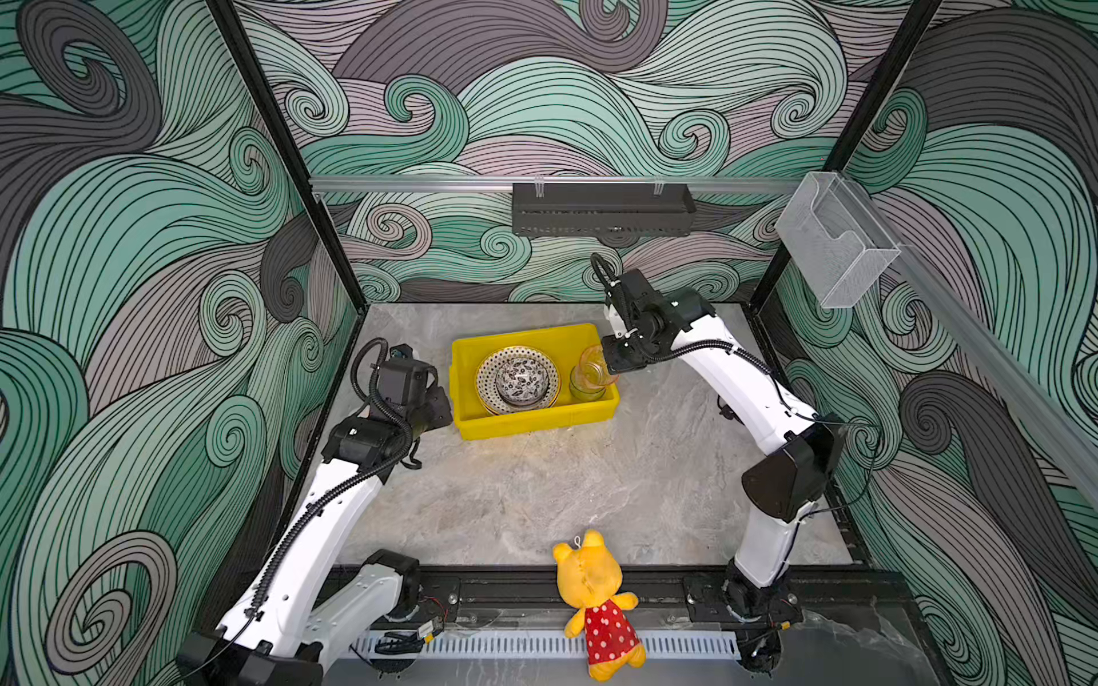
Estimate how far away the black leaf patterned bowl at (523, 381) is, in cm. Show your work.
True size ~ 10.9 cm
Edges: (523, 357), (523, 405)
Size in pixels = 405 - 357 = 48 px
Focal length ~ 420 px
Depth = focal length * true size / size in pixels = 420 * 10.9 / 48 = 95.4 cm
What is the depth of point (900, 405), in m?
0.790
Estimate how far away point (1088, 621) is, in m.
0.517
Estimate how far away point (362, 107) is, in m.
0.850
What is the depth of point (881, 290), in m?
0.827
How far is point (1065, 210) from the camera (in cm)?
53.7
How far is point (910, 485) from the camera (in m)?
0.768
